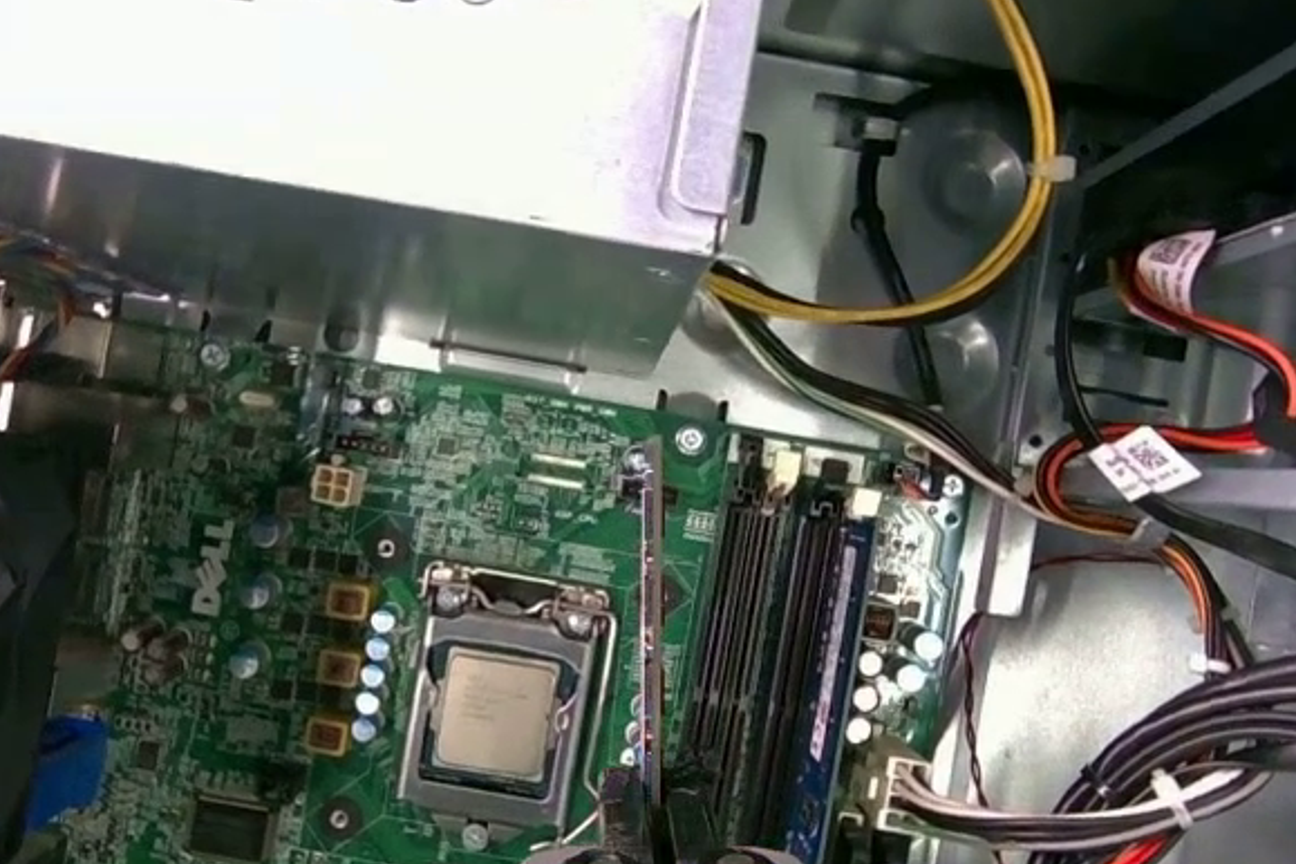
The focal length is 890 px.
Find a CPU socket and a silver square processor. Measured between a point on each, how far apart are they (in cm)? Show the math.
CPU socket: pixel (509, 641), depth: about 23.7 cm
Silver square processor: pixel (495, 703), depth: about 23.7 cm
Difference across the image: about 1.7 cm
Depth difference = 23.7 - 23.7 = 0.0 cm
Straight-line distance = sqrt(difference across the image^2 + depth difference^2) = sqrt(1.7^2 + 0.0^2) = 1.7 cm
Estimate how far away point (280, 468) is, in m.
0.244
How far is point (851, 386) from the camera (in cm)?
24.2
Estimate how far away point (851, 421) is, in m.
0.251
